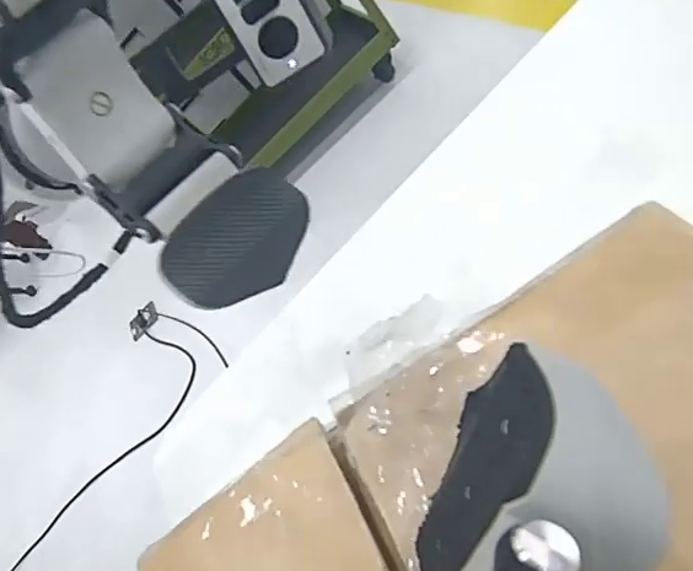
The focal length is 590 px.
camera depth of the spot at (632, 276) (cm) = 18.6
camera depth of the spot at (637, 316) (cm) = 17.8
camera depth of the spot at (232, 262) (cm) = 21.5
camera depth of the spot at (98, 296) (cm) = 209.7
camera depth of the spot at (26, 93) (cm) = 20.3
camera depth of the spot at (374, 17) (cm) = 146.4
